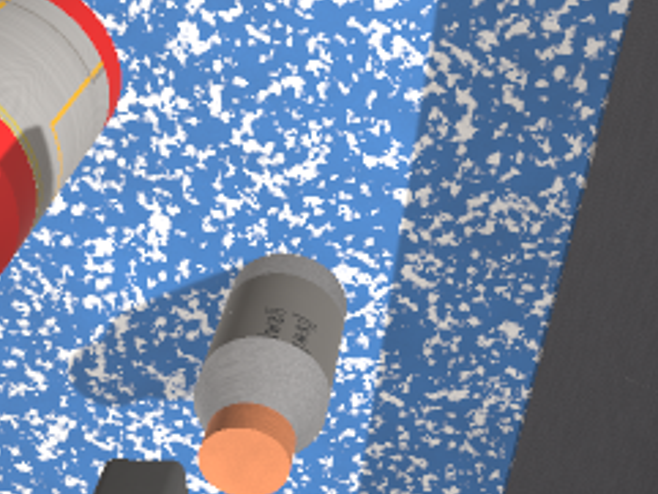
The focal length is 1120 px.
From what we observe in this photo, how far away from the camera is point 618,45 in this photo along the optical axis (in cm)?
38.0

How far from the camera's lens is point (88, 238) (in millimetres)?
446

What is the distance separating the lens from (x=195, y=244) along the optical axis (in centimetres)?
44.2

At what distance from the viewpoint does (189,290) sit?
0.45 m

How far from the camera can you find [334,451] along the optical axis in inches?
19.13
